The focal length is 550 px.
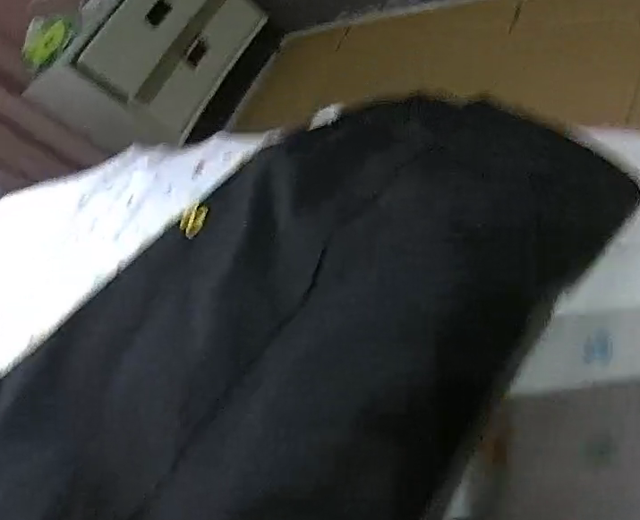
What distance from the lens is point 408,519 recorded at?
0.098 metres

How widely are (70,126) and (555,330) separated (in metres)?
1.377

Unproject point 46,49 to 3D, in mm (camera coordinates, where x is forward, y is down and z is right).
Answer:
(1088, -517, -599)

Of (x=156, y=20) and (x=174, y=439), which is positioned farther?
(x=156, y=20)

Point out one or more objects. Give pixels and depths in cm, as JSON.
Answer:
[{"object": "sleeve", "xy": [292, 339], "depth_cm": 12.5}]

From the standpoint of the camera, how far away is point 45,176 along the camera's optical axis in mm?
1277

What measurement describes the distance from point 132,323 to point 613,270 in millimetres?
136

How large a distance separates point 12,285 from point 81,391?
257mm

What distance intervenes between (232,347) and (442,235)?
5.9cm

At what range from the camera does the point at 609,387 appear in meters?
0.095

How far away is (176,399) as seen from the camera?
136 mm

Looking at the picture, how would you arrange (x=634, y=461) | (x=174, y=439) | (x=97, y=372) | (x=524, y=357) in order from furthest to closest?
(x=97, y=372), (x=174, y=439), (x=524, y=357), (x=634, y=461)

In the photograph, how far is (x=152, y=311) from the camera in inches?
6.43

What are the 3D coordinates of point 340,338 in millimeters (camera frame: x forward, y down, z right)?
(116, 17, 4)

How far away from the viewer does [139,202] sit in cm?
28.6

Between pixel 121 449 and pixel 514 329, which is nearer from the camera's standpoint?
pixel 514 329

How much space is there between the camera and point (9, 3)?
1160mm

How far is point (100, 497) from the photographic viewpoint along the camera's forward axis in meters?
0.129
